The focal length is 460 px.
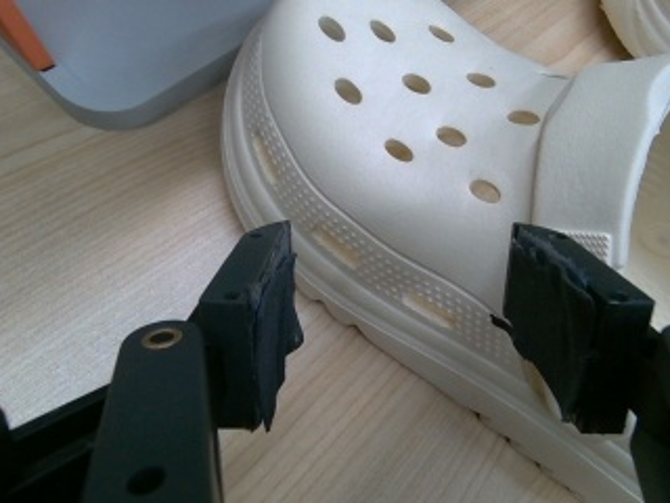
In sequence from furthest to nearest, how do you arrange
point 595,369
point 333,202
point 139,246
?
point 139,246 → point 333,202 → point 595,369

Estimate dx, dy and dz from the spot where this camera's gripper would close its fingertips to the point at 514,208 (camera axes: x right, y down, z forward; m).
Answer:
(0.032, -0.019, 0.005)

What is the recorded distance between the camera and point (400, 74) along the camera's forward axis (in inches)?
5.78

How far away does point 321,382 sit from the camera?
0.17m

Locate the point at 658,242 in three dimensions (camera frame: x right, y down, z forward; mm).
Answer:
(121, -4, 164)

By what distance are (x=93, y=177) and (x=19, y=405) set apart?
8.2 cm

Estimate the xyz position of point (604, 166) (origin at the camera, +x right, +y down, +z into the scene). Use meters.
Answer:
(0.067, -0.021, 0.109)

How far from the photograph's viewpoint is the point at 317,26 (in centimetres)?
14.8

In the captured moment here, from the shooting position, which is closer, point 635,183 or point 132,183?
point 635,183

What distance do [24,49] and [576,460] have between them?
0.23 metres

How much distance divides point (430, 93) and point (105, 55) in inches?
5.14

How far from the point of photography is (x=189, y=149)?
0.19 metres

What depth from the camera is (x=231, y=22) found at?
0.21m

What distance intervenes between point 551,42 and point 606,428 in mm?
260

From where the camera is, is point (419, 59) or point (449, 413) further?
point (449, 413)

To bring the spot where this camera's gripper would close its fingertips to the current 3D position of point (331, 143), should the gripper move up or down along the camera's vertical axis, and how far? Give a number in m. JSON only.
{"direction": "up", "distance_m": 0.040}

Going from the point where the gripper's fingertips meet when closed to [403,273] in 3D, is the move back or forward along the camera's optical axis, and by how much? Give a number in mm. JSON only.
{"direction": "forward", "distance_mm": 25}

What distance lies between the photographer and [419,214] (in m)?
0.13

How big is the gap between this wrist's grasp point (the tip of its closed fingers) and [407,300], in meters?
0.03

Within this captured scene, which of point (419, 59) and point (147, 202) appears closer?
point (419, 59)

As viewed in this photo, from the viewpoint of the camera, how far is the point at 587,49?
0.27 m

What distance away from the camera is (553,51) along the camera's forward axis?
0.868ft

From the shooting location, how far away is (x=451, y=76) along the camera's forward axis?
0.15m

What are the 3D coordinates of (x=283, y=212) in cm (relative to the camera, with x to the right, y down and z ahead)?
(-1.7, -1.3, 15.4)

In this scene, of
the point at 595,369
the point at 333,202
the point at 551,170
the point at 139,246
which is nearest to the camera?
the point at 595,369

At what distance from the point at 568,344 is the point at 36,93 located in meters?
0.20

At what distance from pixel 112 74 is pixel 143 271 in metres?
0.08
